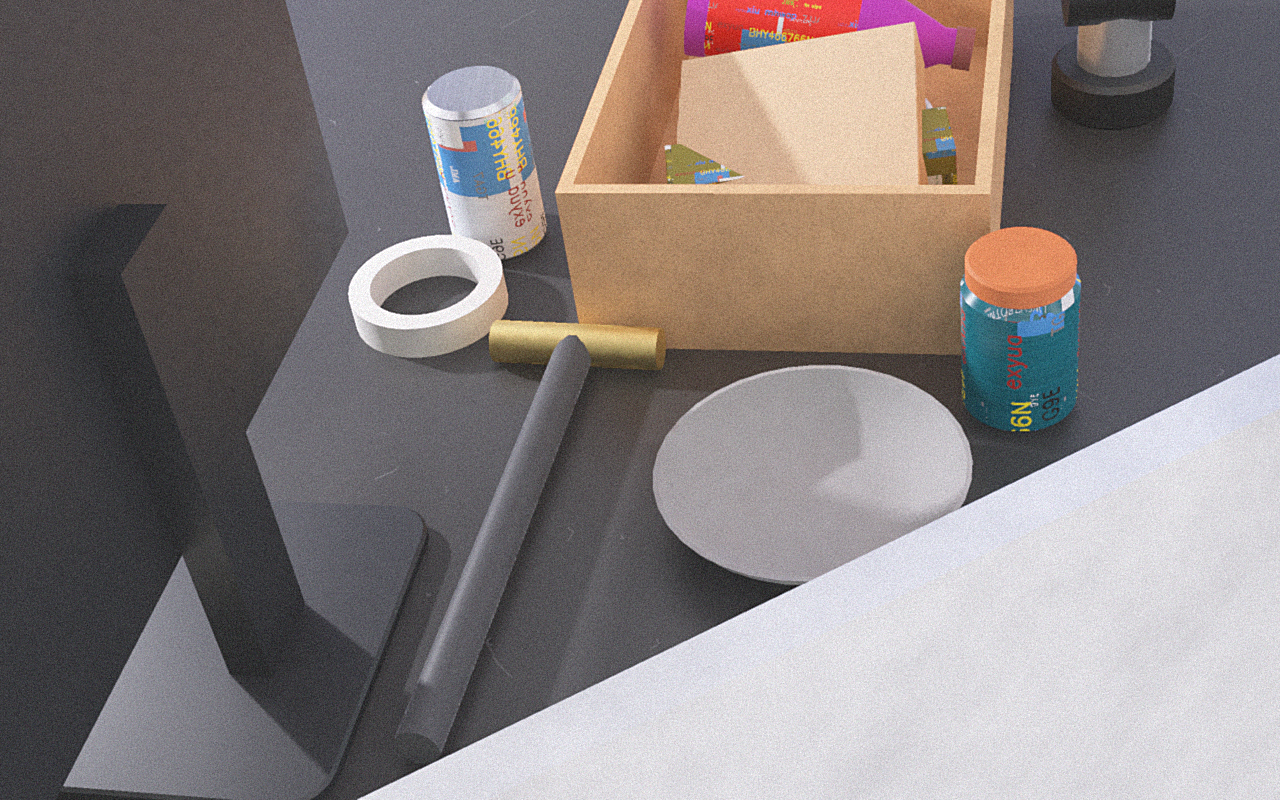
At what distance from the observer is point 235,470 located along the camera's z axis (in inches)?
37.08

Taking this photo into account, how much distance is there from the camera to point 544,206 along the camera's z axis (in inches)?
52.33

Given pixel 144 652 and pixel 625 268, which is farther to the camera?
pixel 625 268

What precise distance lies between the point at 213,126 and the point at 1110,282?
571mm

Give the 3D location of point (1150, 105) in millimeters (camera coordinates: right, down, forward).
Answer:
(360, -207, 1300)

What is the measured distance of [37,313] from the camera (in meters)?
0.804

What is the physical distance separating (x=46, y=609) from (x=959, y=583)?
0.449 meters

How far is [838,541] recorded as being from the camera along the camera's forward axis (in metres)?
1.028

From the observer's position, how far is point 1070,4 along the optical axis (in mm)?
1260

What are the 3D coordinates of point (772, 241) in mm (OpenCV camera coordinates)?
(80, -96, 1115)

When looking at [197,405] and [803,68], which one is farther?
[803,68]

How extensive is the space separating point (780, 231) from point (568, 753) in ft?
2.101

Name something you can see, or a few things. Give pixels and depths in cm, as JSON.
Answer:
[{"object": "jar", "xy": [1020, 329], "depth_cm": 102.7}, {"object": "hammer", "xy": [513, 505], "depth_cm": 105.3}]

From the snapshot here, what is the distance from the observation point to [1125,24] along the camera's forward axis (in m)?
1.275

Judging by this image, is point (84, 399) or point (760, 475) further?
point (760, 475)

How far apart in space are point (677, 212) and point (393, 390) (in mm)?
223

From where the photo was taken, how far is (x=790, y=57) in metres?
1.255

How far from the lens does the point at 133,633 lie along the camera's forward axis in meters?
0.896
